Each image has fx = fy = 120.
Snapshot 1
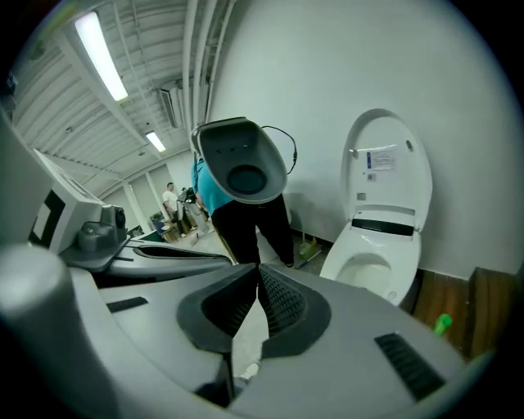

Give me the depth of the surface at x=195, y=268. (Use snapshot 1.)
I'd say 8.5 cm.
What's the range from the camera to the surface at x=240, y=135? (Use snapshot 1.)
58.5 cm or so.
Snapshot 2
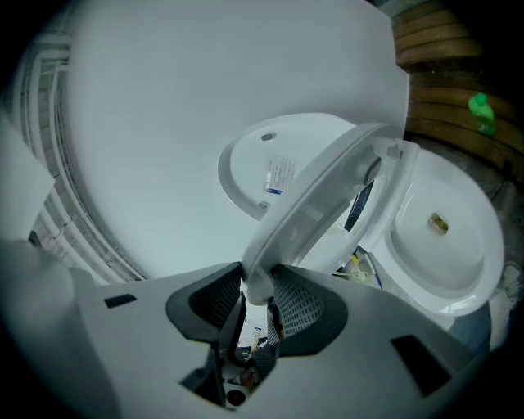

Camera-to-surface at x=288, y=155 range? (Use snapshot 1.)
Depth: 104.0 cm.
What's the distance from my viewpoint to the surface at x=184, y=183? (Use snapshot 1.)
About 423.8 cm.
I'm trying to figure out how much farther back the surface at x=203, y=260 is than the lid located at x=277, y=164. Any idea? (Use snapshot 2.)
Around 43.5 cm deeper.
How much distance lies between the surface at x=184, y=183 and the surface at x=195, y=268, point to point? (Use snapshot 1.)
approx 506.7 cm
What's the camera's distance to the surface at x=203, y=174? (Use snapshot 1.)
About 60.7 cm from the camera.
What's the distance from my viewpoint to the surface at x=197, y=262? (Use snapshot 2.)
It's about 91.9 cm away.
